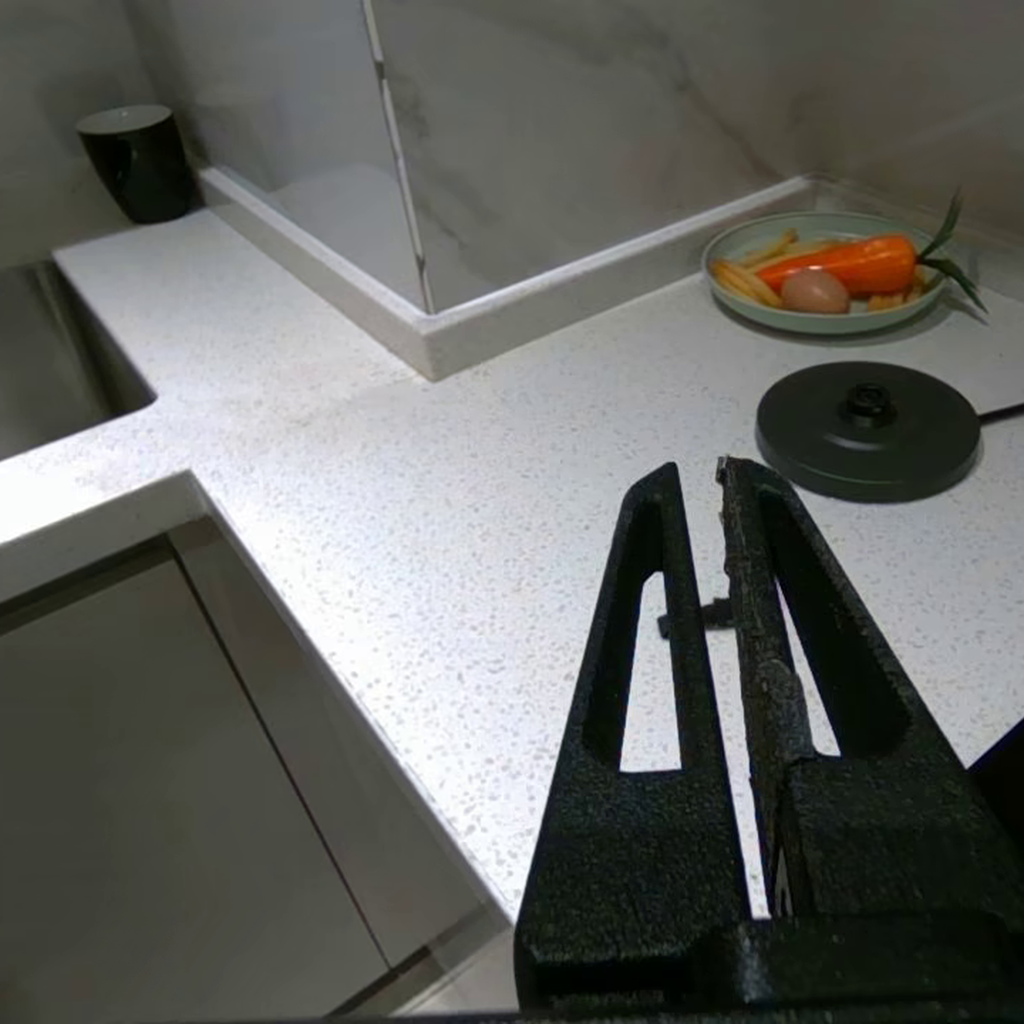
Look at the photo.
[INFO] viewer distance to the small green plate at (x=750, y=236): 803 millimeters
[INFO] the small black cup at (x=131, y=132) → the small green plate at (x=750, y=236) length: 619 millimeters
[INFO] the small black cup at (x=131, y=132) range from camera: 898 millimeters
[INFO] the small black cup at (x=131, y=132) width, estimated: 87 millimeters
